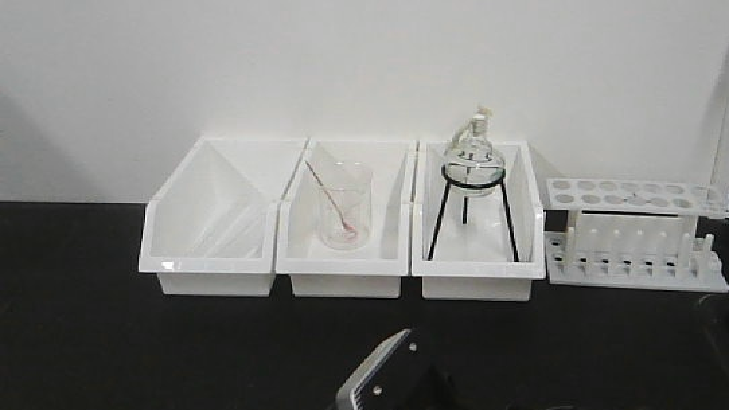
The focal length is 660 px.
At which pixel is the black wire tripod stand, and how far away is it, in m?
(501, 183), 0.959 m
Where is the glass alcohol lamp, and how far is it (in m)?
(471, 170), 0.832 m
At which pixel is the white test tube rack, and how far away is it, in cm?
(627, 233), 86.4 cm
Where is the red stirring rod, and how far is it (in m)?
(350, 227), 0.921 m
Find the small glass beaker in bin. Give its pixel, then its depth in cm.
(347, 187), 96.3 cm
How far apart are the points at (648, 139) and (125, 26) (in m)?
0.742
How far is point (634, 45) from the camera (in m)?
0.883
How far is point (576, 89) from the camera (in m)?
0.905
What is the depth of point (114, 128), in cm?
96.6
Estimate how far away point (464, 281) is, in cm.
78.2
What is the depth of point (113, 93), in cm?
94.2
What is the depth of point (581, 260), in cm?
84.8
